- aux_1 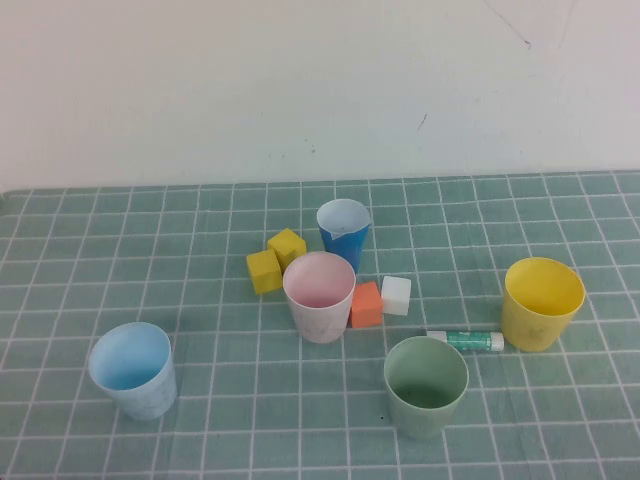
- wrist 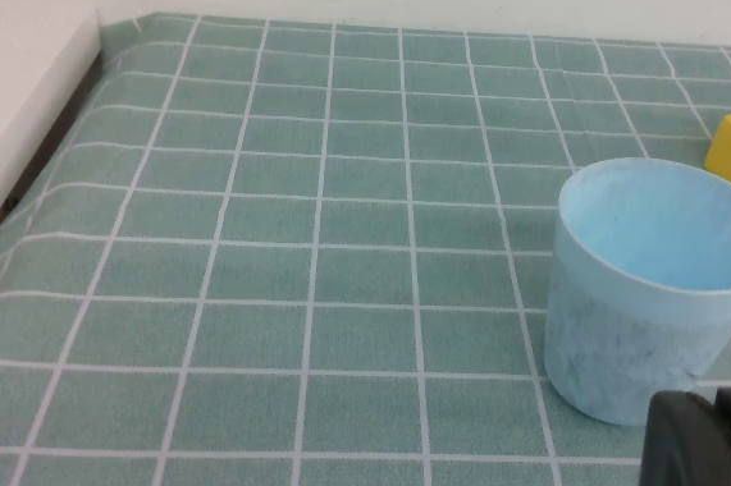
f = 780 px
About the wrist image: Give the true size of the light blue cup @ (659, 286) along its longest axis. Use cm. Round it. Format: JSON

{"answer_cm": 10}

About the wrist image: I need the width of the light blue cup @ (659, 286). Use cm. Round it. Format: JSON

{"answer_cm": 7}

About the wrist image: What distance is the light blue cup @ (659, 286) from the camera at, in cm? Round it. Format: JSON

{"answer_cm": 25}

